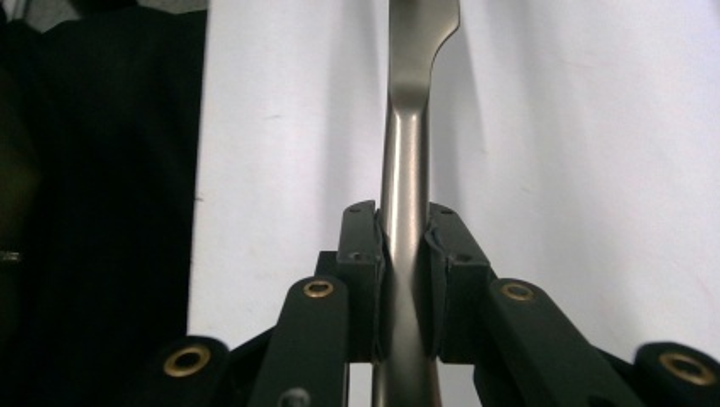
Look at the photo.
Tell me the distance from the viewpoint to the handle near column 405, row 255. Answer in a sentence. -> The handle near column 405, row 255 is at a depth of 9.1 centimetres.
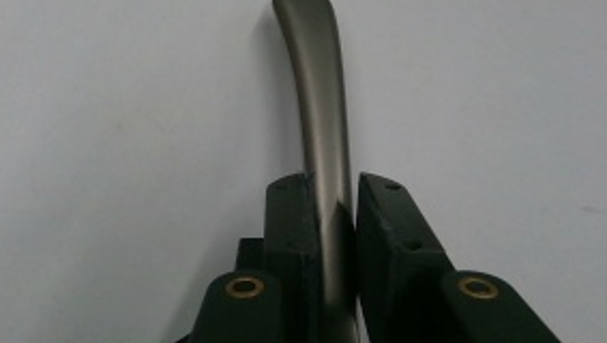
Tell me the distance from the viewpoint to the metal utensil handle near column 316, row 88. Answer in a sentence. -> The metal utensil handle near column 316, row 88 is at a depth of 11.5 centimetres.
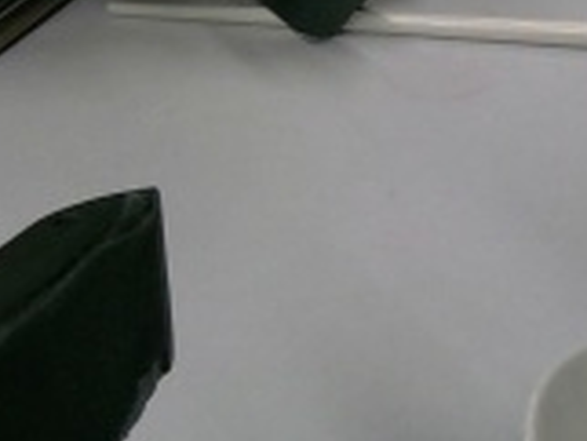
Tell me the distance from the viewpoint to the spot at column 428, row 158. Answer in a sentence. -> The spot at column 428, row 158 is at a depth of 19.5 centimetres.
